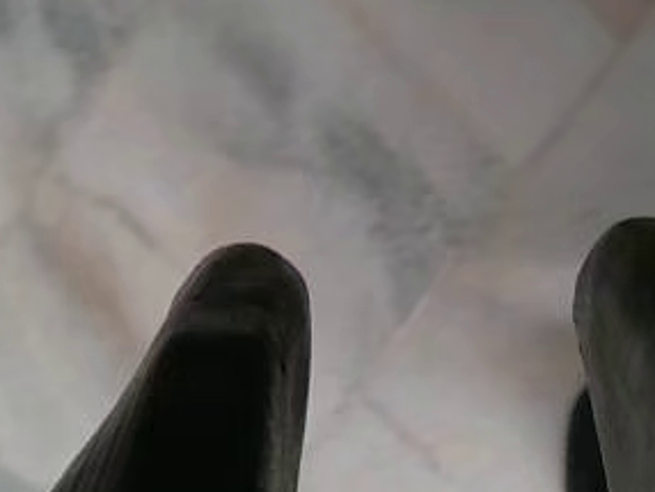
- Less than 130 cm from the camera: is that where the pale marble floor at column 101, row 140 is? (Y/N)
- Y.
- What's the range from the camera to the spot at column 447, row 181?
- Roughly 67.1 cm.
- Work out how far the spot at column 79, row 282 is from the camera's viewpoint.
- Roughly 71.6 cm.
